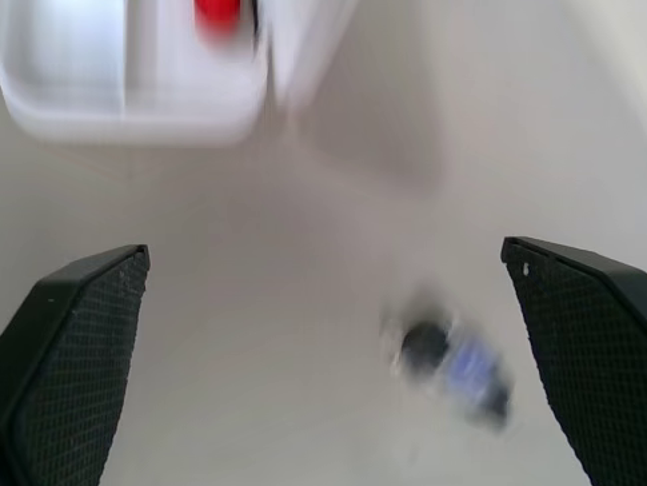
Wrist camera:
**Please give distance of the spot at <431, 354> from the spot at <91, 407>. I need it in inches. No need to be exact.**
~5 inches

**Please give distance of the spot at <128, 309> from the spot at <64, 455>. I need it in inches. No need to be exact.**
~1 inch

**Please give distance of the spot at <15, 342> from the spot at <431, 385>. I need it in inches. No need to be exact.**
~5 inches

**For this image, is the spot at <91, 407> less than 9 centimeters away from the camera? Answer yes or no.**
Yes

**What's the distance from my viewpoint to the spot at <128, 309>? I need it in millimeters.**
~90 millimeters

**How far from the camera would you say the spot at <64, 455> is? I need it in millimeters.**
~64 millimeters

